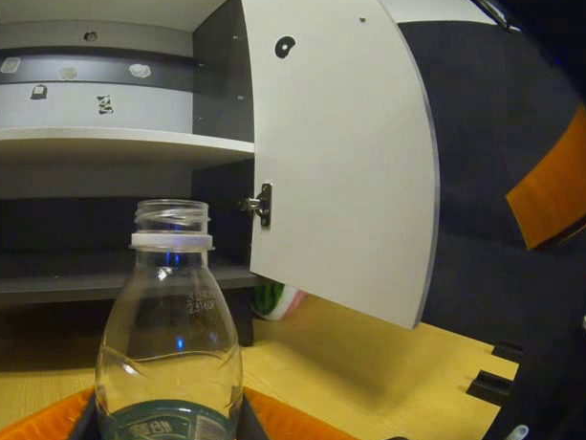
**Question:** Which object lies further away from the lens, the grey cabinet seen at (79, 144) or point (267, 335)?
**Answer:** Point (267, 335), I'd say.

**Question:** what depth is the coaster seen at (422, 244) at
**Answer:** I don't see the coaster anywhere in the frame.

